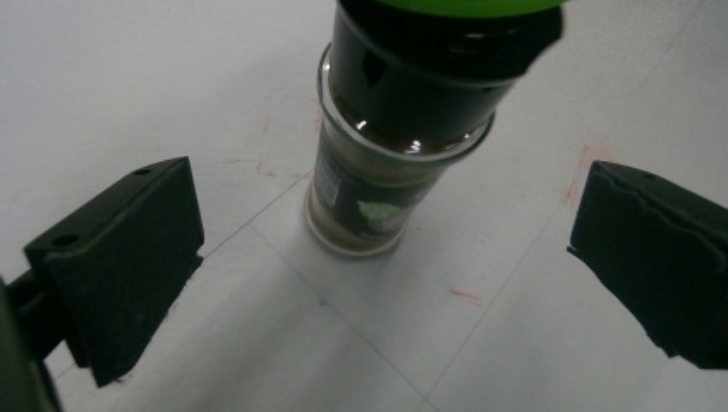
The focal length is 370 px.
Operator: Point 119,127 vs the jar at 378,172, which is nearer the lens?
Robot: jar at 378,172
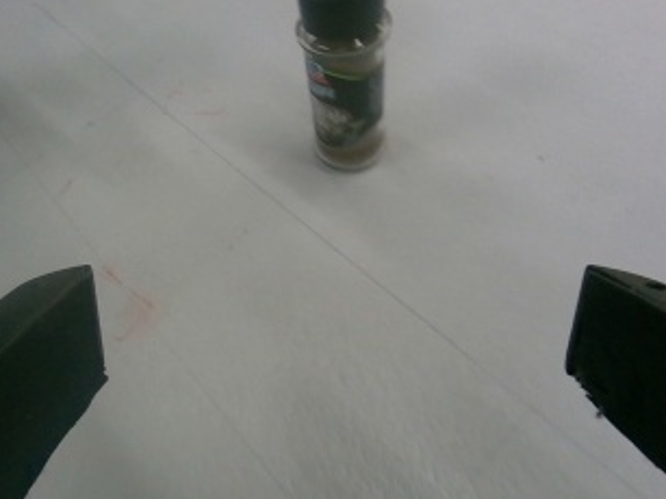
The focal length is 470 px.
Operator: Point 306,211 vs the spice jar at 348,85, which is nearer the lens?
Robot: spice jar at 348,85
